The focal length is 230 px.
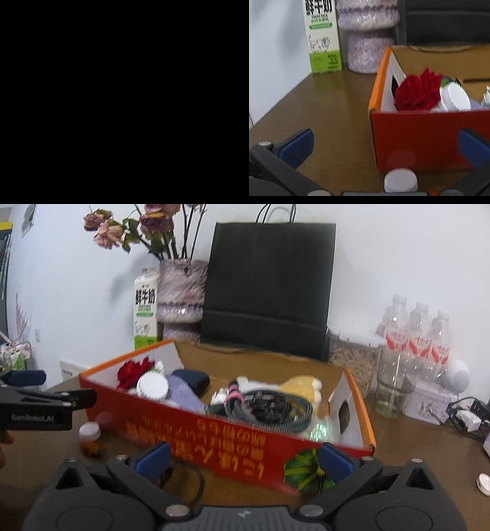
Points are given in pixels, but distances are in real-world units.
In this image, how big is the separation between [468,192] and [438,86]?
0.174 meters

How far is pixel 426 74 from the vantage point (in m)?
0.240

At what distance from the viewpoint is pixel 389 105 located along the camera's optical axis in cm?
22.9

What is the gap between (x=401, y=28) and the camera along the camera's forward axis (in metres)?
0.489

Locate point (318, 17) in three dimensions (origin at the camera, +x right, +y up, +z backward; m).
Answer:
(-0.111, 0.171, -0.460)

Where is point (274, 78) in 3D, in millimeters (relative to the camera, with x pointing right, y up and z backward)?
(-299, 55, -672)

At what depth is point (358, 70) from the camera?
48.1 centimetres

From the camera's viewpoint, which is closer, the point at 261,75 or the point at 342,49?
the point at 342,49

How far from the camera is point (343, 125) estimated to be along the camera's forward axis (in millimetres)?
306

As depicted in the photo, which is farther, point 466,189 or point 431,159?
point 431,159

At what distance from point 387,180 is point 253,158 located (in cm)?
13.5

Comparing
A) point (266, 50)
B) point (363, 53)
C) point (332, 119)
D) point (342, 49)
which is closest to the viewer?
point (332, 119)

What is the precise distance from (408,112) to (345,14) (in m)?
0.319

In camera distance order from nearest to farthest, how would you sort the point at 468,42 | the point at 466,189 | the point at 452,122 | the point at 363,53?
the point at 466,189 → the point at 452,122 → the point at 468,42 → the point at 363,53

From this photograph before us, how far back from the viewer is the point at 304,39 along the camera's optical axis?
1.954ft

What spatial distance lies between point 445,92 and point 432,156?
0.230ft

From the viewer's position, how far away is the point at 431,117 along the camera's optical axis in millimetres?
173

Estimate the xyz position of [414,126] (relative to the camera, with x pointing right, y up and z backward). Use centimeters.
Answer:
(3.6, -2.3, -17.9)

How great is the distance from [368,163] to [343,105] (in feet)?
0.477

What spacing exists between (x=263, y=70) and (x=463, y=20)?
0.591 metres

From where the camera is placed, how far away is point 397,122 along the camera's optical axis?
18.0 centimetres

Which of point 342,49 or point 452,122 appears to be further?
point 342,49

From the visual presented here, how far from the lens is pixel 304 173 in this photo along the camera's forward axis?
0.733 ft
